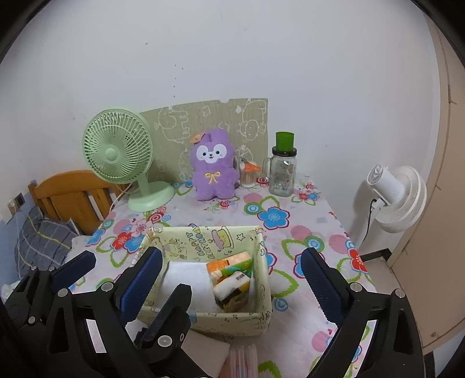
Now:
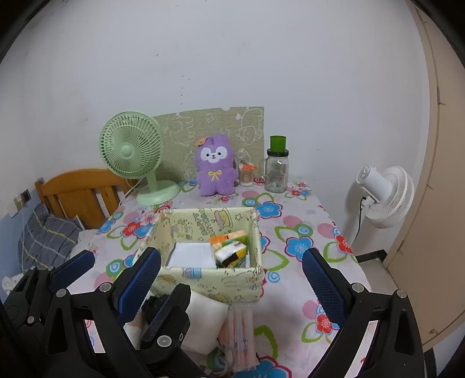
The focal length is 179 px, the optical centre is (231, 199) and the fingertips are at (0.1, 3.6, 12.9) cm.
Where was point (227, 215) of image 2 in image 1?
[227, 235]
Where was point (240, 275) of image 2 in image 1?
[243, 322]
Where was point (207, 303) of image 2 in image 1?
[206, 342]
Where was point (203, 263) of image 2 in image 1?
[200, 287]
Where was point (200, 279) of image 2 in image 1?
[196, 323]
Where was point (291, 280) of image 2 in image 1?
[300, 309]
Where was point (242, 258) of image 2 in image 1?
[245, 291]
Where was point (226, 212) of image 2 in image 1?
[225, 232]
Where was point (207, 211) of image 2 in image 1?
[203, 230]
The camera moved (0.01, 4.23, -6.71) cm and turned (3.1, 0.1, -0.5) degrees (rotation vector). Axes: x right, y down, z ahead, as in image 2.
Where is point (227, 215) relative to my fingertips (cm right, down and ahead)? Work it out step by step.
Match in image 1: (227, 235)
Lens distortion: small
With the camera's turn undone = (227, 235) rotated by (-3.1, -0.1, 0.5) degrees = (226, 245)
Shift in y = 245 - 215 = 30 px
Pixels from centre = 245 - 199 = 46 px
Depth = (focal length * move down - pixels from centre * move ahead) / shift = (179 * 4.23 - 46 * (-6.71)) / 30 = (757.17 - (-308.66)) / 30 = 1065.83 / 30 = 35.5 cm
Right of the camera = (x - centre x) * depth / focal length = (227 - 231) * 35.5 / 179 = -0.8 cm
Down from the camera = (y - centre y) * depth / focal length = (215 - 199) * 35.5 / 179 = 3.2 cm
From the fingertips = (right, down, depth) - fingertips = (-0.8, 3.2, 35.5) - (0.1, 3.6, 12.9) = (-0.9, -0.4, 22.6) cm
Between the fingers? no
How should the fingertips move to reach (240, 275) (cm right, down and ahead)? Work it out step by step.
Match in image 1: (243, 322)
Lens distortion: too large to triangulate
Estimated depth: about 22.3 cm
Right of the camera: about 1.2 cm
Down from the camera: about 10.1 cm
From the fingertips = (right, down, depth) - fingertips = (1.2, 10.1, 22.3) - (0.1, 3.6, 12.9) = (1.1, 6.5, 9.4) cm
Between the fingers? no
